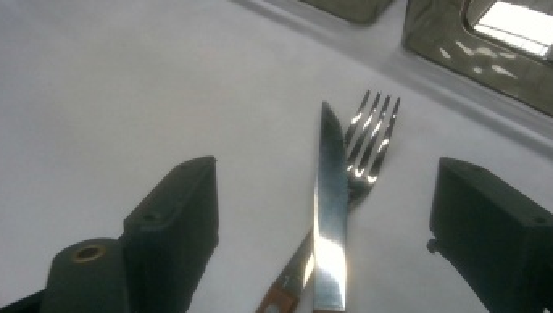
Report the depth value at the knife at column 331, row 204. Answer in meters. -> That's 0.162 m.
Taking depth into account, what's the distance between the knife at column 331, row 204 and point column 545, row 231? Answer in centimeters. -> Around 10.1 cm, point to point.
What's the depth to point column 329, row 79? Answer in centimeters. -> Close to 20.9 cm.
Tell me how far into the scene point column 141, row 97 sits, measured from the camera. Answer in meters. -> Somewhere near 0.225 m.
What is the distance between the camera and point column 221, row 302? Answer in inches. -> Close to 6.1 in.
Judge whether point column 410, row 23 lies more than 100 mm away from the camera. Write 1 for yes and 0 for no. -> 1
